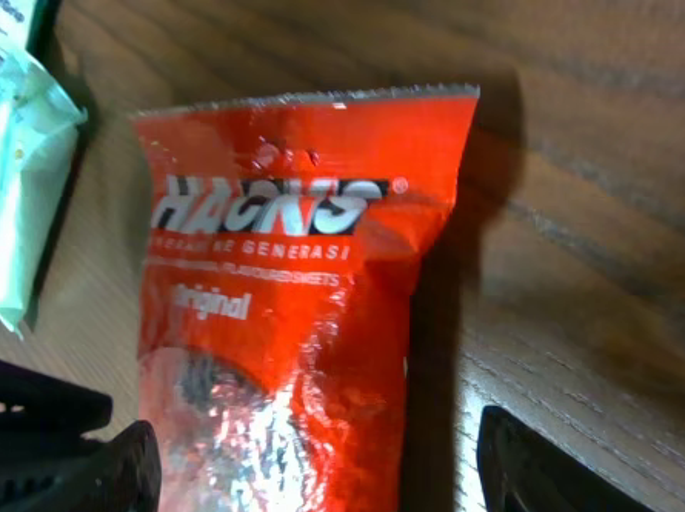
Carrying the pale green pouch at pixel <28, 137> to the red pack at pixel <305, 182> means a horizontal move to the right in the frame.
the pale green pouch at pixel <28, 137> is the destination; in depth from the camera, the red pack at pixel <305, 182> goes farther
